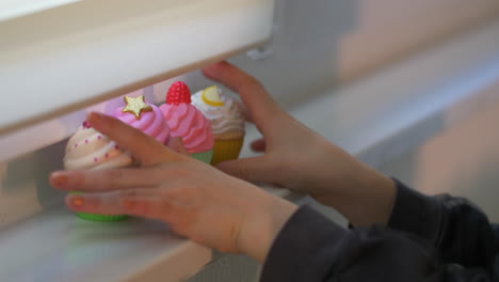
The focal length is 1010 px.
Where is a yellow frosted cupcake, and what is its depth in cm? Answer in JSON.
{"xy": [222, 123], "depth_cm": 72.9}
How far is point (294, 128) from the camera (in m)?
0.756
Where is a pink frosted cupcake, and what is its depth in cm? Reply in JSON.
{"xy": [188, 122], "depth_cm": 70.3}
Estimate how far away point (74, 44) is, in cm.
62.3
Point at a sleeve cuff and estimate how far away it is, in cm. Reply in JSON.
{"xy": [417, 214], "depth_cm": 80.0}
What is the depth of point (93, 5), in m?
0.626
